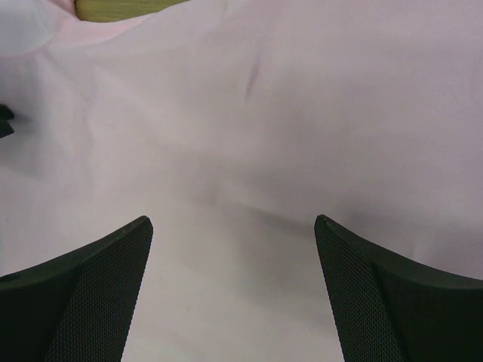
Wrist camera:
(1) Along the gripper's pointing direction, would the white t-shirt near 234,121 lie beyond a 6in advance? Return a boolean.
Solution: False
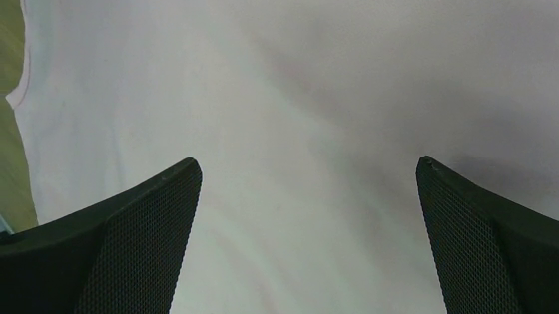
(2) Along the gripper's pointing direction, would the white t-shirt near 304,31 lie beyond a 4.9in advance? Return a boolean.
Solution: False
